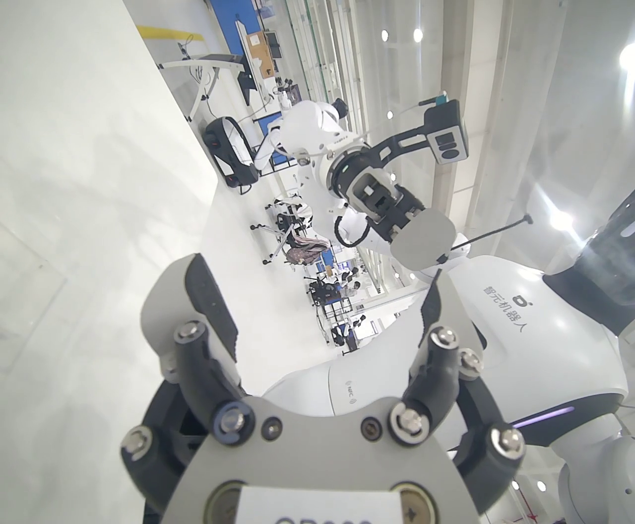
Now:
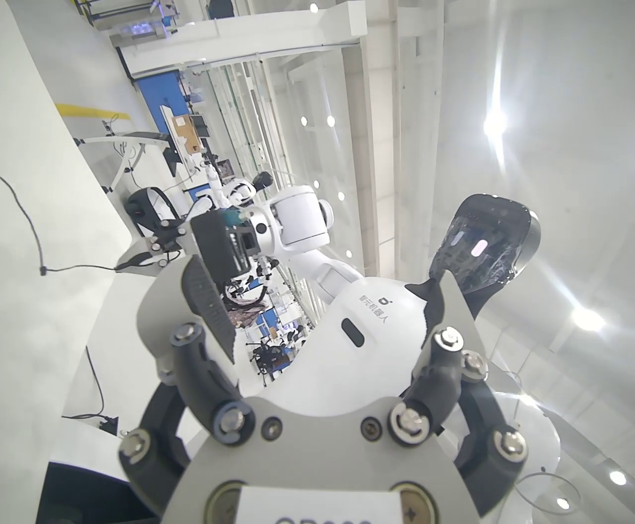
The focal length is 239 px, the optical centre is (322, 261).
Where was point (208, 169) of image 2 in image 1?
[281, 97]
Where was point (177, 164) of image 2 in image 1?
[251, 91]
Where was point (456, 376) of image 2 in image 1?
on the gripper
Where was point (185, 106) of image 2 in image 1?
[257, 22]
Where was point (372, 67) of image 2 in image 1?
out of view
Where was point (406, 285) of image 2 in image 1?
[542, 276]
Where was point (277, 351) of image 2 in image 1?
[331, 288]
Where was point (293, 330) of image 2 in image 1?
[348, 271]
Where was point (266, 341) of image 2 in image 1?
[322, 277]
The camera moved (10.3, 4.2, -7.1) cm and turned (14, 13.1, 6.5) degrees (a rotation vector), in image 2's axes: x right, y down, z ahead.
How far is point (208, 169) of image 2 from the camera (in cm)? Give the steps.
In image 1: (281, 97)
Lens distortion: small
With the camera's turn undone = (281, 97) rotated by (-14, -13.1, -6.5) degrees = (216, 172)
Shift in x = 216 − 208 = 8 px, too small to triangulate
Estimated depth ≈ 240.7 cm
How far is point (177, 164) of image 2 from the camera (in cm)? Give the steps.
In image 1: (251, 91)
Lens distortion: small
With the camera's turn undone = (251, 91) rotated by (-14, -13.1, -6.5) degrees = (184, 167)
Shift in x = 184 − 177 = 7 px, too small to triangulate
Estimated depth ≈ 211.4 cm
